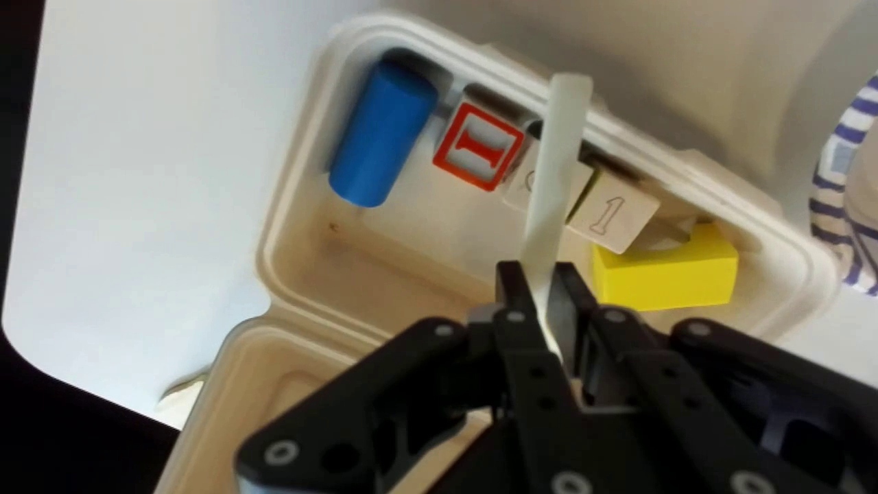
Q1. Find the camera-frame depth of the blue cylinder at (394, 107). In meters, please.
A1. 0.21 meters

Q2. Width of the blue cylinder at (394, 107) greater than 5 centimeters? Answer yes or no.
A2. No

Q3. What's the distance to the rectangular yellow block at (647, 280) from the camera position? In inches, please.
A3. 9 inches

